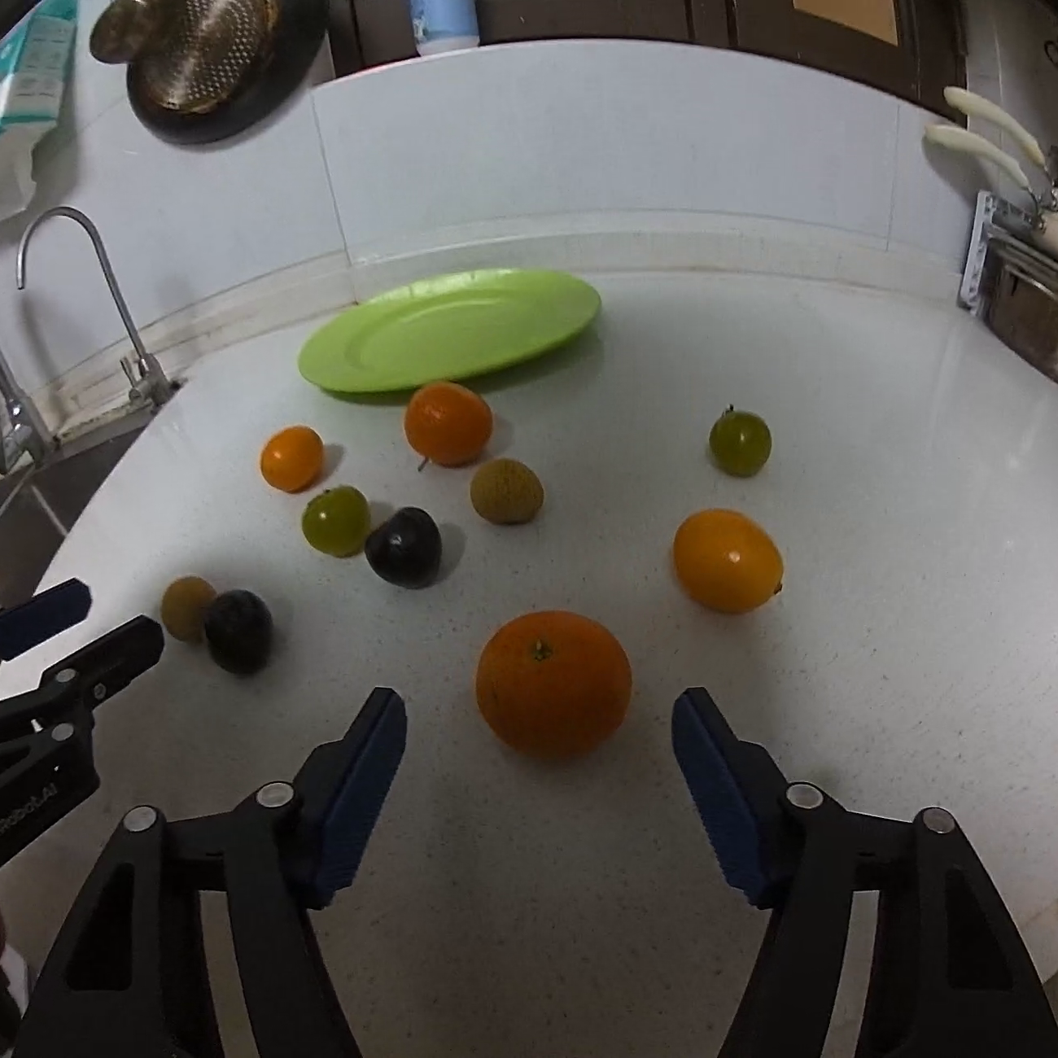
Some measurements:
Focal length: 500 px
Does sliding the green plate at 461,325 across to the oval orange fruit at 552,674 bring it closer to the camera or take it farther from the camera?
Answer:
Closer.
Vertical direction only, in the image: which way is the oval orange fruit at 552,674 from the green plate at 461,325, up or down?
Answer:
Down.
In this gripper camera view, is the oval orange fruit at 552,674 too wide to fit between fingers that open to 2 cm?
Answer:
Yes.
